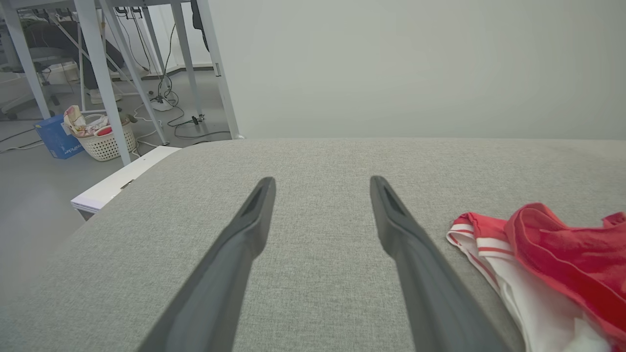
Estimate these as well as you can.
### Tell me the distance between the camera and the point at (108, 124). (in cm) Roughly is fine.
approx. 128 cm

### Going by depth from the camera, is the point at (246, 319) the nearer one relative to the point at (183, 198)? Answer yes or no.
yes

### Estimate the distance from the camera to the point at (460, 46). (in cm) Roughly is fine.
approx. 52 cm

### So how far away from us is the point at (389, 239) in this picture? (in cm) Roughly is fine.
approx. 8 cm

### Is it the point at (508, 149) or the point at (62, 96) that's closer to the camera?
the point at (508, 149)

